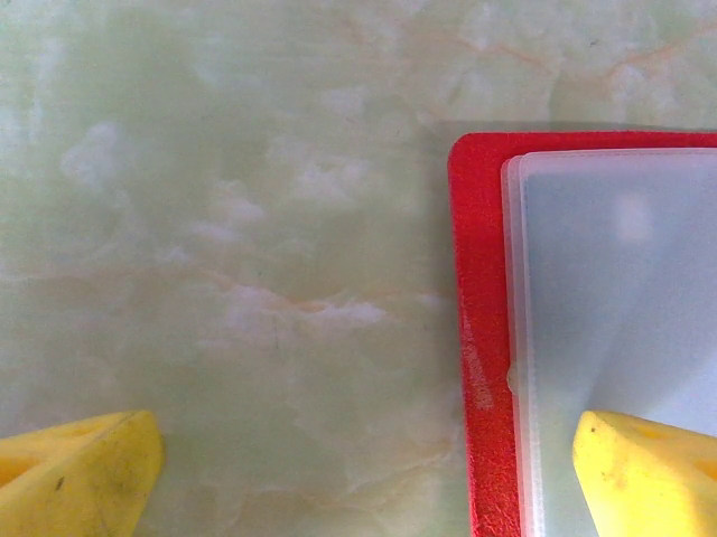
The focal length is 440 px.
L/R offset to the wallet at 481,336 ... 2.6 centimeters right
